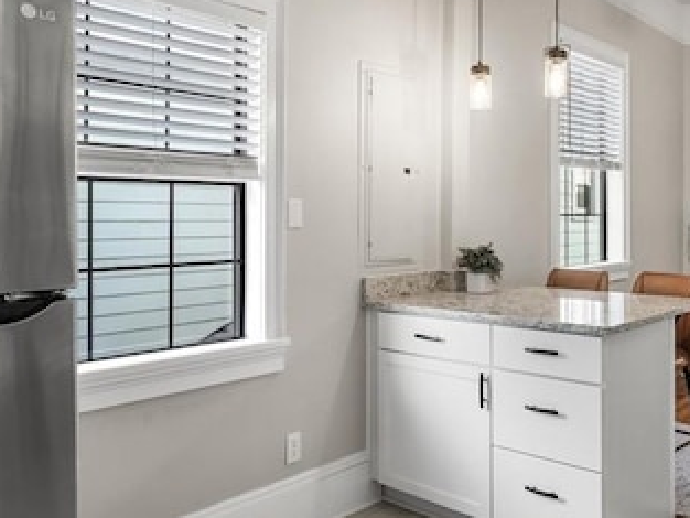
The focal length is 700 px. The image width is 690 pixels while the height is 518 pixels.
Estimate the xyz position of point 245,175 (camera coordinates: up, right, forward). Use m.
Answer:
(0.32, -0.36, 2.75)

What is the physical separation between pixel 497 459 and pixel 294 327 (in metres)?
0.96

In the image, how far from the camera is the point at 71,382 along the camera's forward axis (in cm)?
148

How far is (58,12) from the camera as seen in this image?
1435 mm

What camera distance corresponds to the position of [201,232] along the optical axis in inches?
110

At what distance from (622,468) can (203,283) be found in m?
1.68

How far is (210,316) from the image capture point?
2.82 meters

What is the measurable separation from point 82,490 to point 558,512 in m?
1.58

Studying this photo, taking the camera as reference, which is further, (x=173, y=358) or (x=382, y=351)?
(x=382, y=351)

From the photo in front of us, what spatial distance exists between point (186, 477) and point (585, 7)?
3567mm

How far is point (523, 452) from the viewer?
101 inches

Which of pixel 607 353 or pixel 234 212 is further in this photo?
pixel 234 212

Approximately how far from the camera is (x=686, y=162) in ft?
18.3

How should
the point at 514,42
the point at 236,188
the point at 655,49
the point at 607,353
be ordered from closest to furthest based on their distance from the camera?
the point at 607,353 → the point at 236,188 → the point at 514,42 → the point at 655,49

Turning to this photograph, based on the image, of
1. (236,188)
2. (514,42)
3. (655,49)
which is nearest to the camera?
(236,188)

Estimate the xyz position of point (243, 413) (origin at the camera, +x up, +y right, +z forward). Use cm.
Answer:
(-58, -37, 280)

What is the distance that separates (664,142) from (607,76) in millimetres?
1047

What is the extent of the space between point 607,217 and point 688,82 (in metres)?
1.76

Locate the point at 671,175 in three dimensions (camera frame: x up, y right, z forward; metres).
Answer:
(0.68, 2.68, 5.40)

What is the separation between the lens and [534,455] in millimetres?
2527

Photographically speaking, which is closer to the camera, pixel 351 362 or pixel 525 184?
pixel 351 362

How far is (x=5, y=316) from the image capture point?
4.56ft

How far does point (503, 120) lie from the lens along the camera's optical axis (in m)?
3.72
